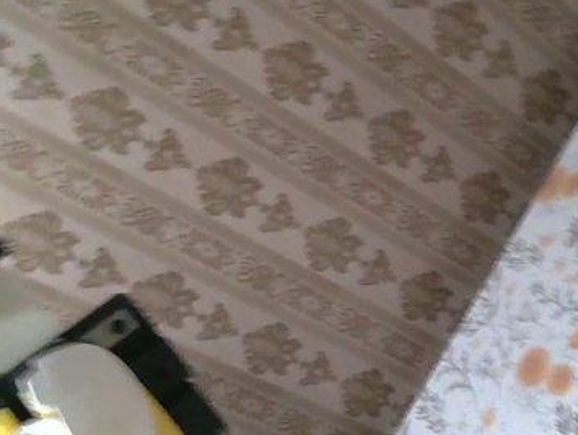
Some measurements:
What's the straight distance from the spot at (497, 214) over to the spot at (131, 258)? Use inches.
Roughly 16.9 inches
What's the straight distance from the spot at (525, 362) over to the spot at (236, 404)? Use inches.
Roughly 13.6 inches
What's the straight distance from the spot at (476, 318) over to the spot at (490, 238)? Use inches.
Roughly 5.3 inches
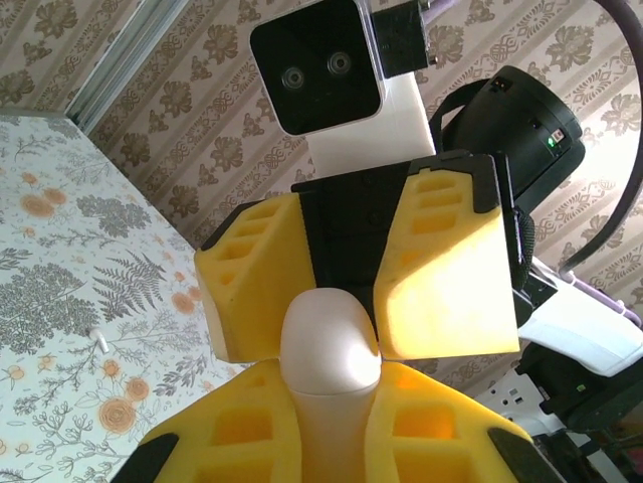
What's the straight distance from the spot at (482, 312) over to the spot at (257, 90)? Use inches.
Roughly 28.0 inches
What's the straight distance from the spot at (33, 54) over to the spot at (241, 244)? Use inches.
Roughly 27.9 inches
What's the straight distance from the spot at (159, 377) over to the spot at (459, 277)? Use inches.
Roughly 19.7 inches
